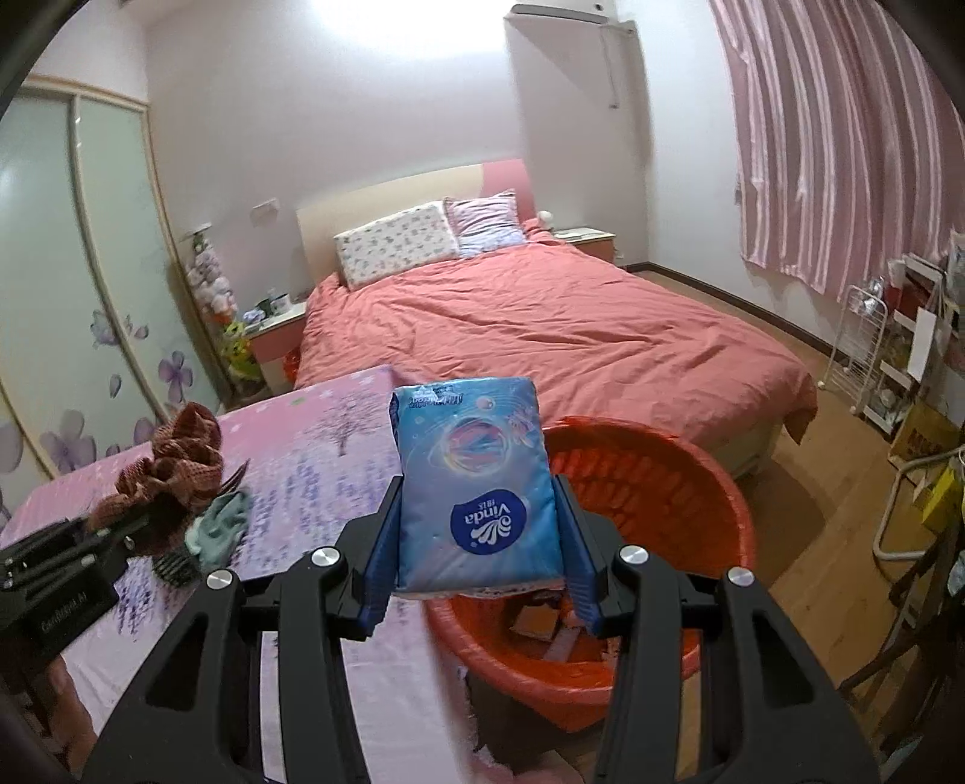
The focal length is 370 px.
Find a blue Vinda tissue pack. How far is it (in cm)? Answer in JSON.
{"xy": [477, 491], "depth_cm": 10.4}
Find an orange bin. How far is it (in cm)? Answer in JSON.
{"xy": [668, 496], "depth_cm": 34.9}
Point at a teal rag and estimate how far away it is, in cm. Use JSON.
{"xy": [212, 537], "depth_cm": 27.1}
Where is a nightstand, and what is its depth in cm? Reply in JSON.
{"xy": [591, 240], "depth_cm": 225.7}
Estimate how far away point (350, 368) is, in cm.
115.1
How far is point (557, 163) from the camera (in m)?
2.268
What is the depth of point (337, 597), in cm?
6.6
